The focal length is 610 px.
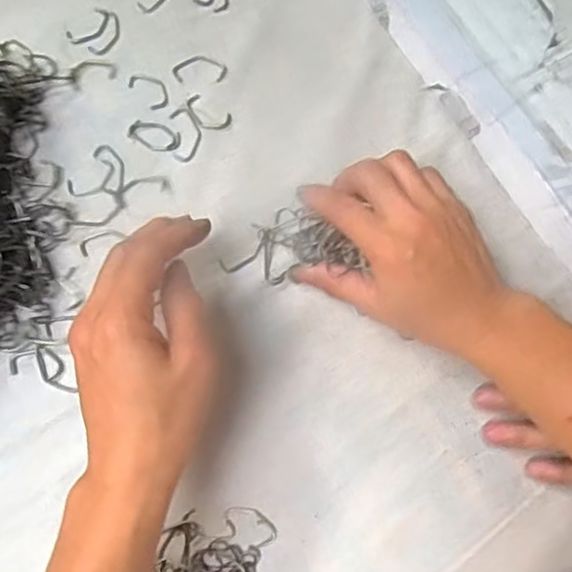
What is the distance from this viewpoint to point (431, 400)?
0.368m

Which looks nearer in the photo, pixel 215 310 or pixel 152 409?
pixel 152 409

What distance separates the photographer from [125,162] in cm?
40.1

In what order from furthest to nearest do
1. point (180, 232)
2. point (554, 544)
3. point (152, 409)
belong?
point (554, 544) → point (180, 232) → point (152, 409)

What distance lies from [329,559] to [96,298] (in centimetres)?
19.7

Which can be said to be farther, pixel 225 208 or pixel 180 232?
pixel 225 208

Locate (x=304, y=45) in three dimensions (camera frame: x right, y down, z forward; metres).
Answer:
(0.013, -0.164, 0.419)

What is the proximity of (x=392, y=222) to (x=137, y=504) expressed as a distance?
0.632ft

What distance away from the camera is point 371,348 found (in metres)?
0.376

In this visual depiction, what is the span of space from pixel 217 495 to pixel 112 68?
288mm

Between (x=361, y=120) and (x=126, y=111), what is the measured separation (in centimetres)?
15.7

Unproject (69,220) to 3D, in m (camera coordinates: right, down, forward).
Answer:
(-0.138, -0.042, 0.392)

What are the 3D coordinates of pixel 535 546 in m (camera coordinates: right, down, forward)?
(0.142, 0.149, 0.349)

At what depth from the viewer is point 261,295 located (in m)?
0.380

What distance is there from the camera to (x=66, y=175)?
1.310 ft

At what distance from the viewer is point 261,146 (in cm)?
40.5

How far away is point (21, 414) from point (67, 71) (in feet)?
0.745

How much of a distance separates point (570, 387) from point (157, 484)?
0.657 ft

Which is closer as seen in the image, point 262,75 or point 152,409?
point 152,409

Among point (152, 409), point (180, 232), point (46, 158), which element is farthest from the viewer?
point (46, 158)

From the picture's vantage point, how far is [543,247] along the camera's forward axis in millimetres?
387

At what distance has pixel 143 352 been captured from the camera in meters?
0.271

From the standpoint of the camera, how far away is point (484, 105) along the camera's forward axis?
1.339 feet
